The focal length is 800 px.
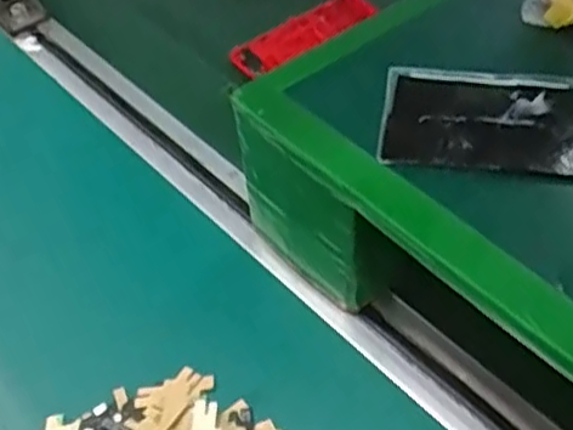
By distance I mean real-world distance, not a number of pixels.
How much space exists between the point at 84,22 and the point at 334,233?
36.8 centimetres

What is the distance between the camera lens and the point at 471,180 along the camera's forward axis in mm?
360

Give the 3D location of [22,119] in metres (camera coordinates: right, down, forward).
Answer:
(-0.206, -0.074, 0.628)

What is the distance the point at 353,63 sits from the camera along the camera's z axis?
0.417m

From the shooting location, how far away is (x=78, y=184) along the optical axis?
2.180ft

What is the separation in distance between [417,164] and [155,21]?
399mm

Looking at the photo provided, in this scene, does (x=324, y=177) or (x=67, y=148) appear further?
(x=67, y=148)

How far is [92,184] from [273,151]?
1.007 feet

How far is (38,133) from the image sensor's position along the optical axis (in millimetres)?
633

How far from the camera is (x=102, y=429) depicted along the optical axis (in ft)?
1.316

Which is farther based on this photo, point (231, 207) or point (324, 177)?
point (231, 207)

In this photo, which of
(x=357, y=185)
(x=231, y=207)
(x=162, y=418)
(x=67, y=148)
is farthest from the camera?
(x=67, y=148)

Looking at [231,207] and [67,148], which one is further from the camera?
[67,148]

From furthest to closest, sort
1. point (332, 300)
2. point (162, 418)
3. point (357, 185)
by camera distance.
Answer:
point (332, 300), point (162, 418), point (357, 185)

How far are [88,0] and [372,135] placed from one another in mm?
399

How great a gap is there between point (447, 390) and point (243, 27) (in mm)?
383

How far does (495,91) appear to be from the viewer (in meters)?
0.392

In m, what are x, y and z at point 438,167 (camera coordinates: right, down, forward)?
(0.070, -0.022, 0.363)

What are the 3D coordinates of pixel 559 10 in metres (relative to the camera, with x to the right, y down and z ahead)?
(0.147, -0.110, 0.424)

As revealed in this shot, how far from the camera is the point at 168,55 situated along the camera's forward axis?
0.688 metres

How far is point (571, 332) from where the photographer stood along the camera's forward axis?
29.7 centimetres

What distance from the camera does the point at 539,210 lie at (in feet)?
1.142

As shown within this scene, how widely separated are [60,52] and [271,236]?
0.274 meters
